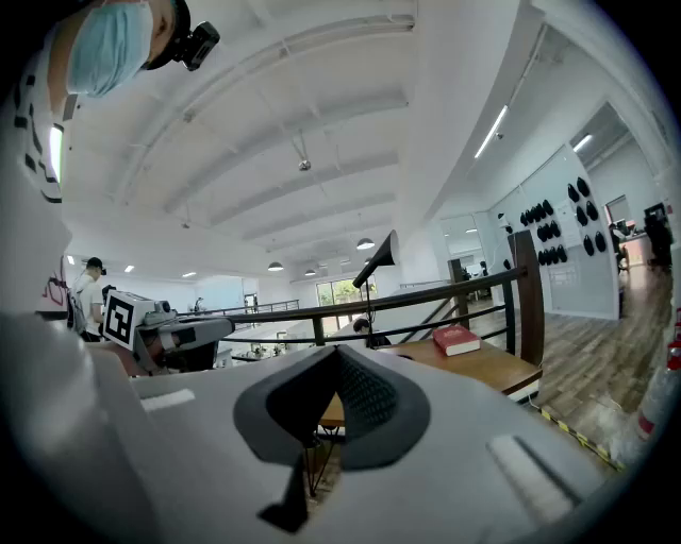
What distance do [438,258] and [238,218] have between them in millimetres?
6024

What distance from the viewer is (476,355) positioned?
580 mm

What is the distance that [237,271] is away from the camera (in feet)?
20.021

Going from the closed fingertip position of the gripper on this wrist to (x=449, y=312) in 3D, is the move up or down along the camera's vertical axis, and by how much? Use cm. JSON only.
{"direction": "down", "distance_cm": 71.1}

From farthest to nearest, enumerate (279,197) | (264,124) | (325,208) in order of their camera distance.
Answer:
(325,208) → (279,197) → (264,124)

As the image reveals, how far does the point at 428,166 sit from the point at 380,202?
116.22 inches

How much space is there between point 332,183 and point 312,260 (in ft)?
13.827

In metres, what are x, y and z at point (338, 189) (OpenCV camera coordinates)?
(0.057, -2.212, 4.409)

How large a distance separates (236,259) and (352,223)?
5.049 metres

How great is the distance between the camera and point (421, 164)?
2404mm

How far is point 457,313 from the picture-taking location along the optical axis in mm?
2227

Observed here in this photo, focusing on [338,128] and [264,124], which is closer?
[264,124]

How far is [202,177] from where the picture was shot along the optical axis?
2.747m

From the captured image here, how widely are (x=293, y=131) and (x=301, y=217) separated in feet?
10.948

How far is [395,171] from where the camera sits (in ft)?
12.594

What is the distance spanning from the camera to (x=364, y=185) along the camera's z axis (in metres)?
4.319

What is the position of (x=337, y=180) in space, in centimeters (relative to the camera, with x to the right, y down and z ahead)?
(2.5, -228.9, 399.5)

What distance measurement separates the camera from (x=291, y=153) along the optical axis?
9.538ft

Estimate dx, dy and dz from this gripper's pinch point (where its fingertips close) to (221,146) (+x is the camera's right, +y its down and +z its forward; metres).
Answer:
(-2.114, -2.269, 2.072)

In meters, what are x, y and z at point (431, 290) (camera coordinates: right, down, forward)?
(0.673, 0.176, 1.046)

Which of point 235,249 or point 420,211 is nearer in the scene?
point 420,211

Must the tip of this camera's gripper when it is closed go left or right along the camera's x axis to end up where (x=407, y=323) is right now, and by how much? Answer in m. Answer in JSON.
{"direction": "right", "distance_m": 1.142}

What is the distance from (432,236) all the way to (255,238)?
6.047 meters

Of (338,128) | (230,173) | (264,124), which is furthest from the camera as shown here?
(230,173)

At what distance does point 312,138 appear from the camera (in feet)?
8.447

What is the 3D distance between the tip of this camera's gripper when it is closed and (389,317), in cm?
272.0

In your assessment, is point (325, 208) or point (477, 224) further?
point (325, 208)
